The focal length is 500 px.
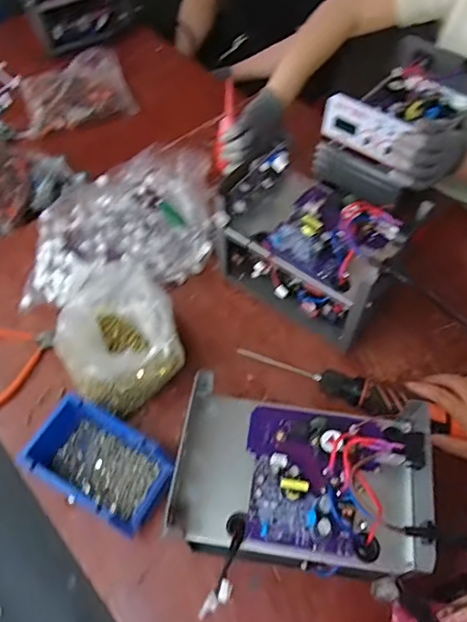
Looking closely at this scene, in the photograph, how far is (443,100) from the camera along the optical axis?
0.79 meters

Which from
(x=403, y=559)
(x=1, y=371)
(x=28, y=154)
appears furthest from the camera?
(x=28, y=154)

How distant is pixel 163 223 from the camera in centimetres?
80.6

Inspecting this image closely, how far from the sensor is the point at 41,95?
114.8cm

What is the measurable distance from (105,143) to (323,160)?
571 millimetres

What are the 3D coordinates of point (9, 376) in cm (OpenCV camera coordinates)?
(-32.8, 9.5, 72.9)

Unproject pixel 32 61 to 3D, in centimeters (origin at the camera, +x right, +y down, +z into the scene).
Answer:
(-48.4, -60.0, 120.1)

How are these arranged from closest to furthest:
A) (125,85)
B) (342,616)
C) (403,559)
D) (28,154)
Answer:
(403,559) < (342,616) < (28,154) < (125,85)

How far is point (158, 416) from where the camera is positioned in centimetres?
64.9

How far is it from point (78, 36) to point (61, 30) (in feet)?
0.14

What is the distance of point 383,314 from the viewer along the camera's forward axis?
76.7cm

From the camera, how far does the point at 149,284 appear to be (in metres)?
0.63

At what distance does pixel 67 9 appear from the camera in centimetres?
117.5

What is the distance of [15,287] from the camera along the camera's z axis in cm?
79.2

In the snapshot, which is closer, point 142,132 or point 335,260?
point 335,260

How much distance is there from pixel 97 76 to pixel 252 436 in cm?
97.1

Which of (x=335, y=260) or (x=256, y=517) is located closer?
(x=256, y=517)

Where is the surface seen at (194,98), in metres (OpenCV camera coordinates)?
(-0.092, -0.498, 1.167)

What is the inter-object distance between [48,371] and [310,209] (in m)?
0.43

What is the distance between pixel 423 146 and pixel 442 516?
46.7 cm

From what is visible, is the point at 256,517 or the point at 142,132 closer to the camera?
the point at 256,517

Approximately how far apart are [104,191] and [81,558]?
543 mm

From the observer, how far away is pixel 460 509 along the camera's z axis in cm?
59.3
